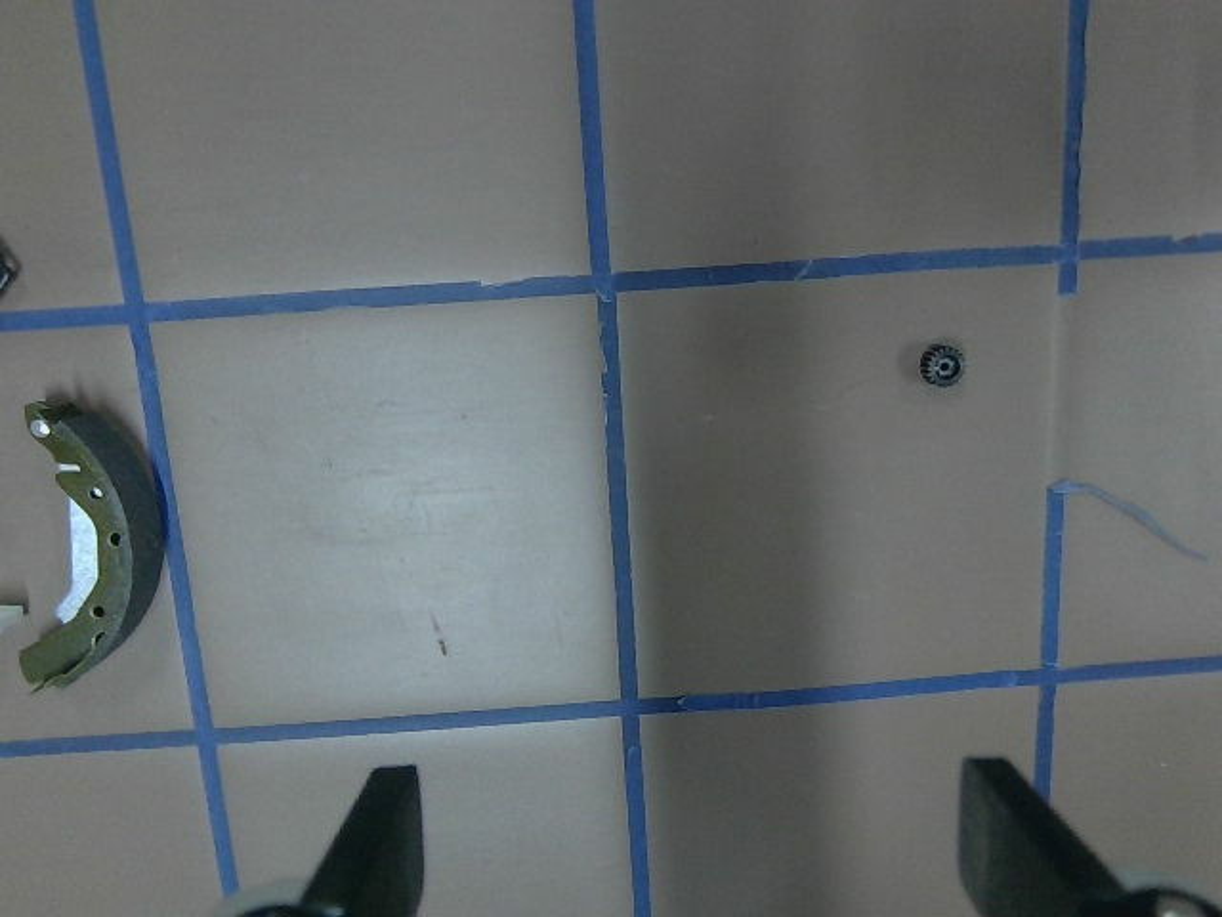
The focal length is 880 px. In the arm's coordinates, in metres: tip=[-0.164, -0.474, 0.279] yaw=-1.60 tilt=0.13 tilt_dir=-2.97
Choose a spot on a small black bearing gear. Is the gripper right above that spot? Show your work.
Small black bearing gear: at (944, 363)
Spot straight below the gripper: (625, 445)
Gap right in the image ≈ 0.155 m
Gap up in the image ≈ 0.039 m
Image right, in the arm's axes = (cos(yaw), sin(yaw)) = (cos(-1.60), sin(-1.60)) = (-0.029, -1.000)
Image up, in the arm's axes = (-sin(yaw), cos(yaw)) = (1.000, -0.029)
Move = gap right × image right + gap up × image up = 0.155 × (-0.029, -1.000) + 0.039 × (1.000, -0.029) = (0.035, -0.156) m
New position = tip + move = (-0.164, -0.474) + (0.035, -0.156) = (-0.129, -0.630) m
Length of the move = √(0.035² + (-0.156)²) = 0.160 m
Lined up (within 0.02 m)? 0.160 ≥ 0.02, so no
